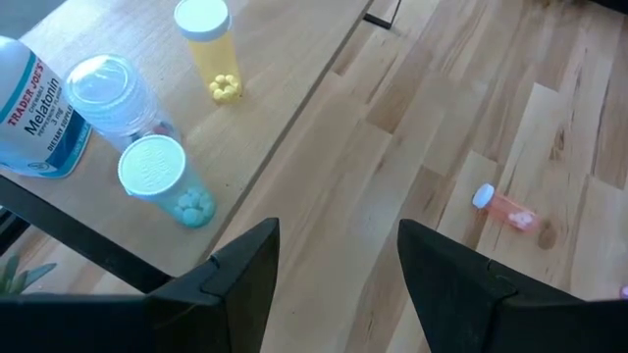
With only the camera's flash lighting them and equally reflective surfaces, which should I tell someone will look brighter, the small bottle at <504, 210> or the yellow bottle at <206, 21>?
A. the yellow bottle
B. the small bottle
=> A. the yellow bottle
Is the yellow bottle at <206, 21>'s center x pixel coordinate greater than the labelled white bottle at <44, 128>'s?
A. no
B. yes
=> B. yes
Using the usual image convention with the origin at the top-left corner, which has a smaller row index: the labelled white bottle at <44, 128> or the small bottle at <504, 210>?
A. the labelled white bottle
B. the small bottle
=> A. the labelled white bottle
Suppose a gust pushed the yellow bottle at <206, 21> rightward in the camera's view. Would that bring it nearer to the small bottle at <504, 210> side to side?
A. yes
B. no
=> A. yes
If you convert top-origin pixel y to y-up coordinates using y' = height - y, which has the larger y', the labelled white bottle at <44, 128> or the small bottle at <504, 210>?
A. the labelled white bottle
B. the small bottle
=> A. the labelled white bottle
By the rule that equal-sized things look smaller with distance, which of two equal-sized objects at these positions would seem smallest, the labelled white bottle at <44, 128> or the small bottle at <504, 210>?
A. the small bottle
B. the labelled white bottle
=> A. the small bottle
